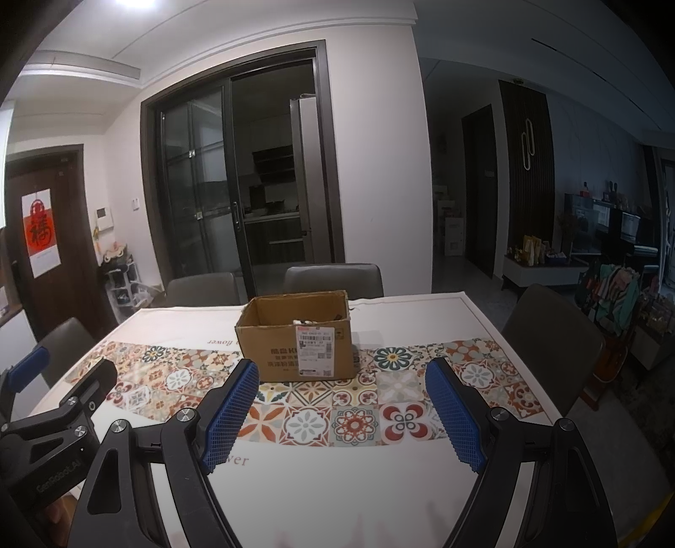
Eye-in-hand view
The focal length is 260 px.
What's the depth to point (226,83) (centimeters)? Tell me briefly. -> 130.2 cm.
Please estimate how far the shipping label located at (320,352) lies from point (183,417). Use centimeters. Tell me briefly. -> Somewhere around 44.7 cm.
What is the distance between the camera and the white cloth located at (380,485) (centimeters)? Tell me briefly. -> About 30.8 cm from the camera.
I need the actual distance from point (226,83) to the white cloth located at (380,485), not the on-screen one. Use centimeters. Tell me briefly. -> Somewhere around 225.4 cm.
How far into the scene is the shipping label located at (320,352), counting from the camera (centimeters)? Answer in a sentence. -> It's roughly 51.0 cm from the lens.
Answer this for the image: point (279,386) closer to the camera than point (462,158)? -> Yes
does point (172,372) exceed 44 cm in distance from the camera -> Yes
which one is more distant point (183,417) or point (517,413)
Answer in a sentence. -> Point (517,413) is deeper.
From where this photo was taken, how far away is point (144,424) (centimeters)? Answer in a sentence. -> The depth is 39.7 cm.
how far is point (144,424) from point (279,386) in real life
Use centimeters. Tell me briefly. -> approx 34.7 cm
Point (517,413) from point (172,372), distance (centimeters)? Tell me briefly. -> approx 82.8 cm
